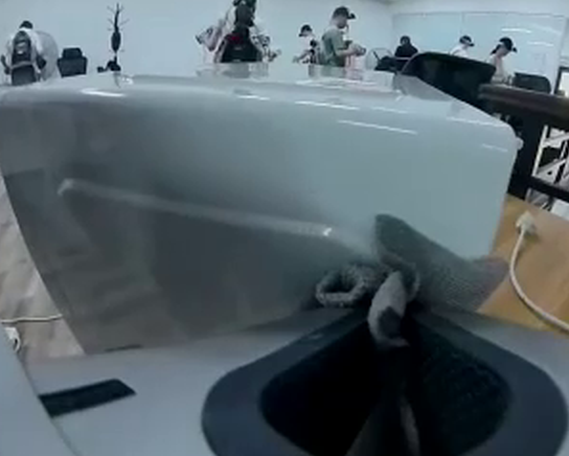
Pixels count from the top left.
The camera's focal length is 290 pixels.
what is distance of the grey cloth at (412, 259) to the camera Answer: The image puts the grey cloth at (412, 259) at a depth of 10.4 cm.
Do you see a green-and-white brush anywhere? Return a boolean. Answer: False
